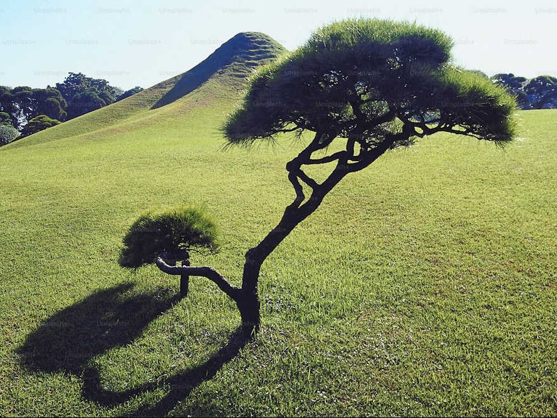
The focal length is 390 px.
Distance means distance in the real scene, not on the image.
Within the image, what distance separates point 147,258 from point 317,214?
6.01 meters

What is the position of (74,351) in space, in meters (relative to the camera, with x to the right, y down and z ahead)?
(-3.02, 2.10, 5.76)

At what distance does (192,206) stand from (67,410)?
3.71 m

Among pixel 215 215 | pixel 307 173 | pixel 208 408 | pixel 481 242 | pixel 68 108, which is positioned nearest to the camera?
pixel 208 408

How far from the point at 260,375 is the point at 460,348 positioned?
2832 mm

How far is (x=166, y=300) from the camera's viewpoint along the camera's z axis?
7043 mm

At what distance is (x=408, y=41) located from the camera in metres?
4.65

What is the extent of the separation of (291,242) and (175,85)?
50168 millimetres

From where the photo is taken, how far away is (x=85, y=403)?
15.7 ft

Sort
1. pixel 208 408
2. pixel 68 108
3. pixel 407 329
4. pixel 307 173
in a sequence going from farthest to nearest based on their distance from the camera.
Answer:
1. pixel 68 108
2. pixel 307 173
3. pixel 407 329
4. pixel 208 408

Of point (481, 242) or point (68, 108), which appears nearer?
point (481, 242)

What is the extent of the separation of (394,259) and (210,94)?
3981 centimetres

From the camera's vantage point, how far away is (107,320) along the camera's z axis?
6.49 metres

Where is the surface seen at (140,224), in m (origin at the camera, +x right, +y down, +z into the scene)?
(-2.48, 0.28, 6.97)

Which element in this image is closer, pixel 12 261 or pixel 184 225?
pixel 184 225

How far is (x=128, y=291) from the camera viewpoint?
7443 millimetres

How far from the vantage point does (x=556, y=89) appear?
135ft

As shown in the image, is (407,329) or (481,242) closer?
(407,329)

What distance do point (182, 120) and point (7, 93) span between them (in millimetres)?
27814

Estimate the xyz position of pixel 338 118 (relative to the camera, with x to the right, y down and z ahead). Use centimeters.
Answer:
(78, -119, 518)

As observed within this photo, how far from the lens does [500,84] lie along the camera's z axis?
491 centimetres

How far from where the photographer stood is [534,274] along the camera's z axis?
24.6 ft

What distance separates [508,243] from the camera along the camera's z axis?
28.8ft
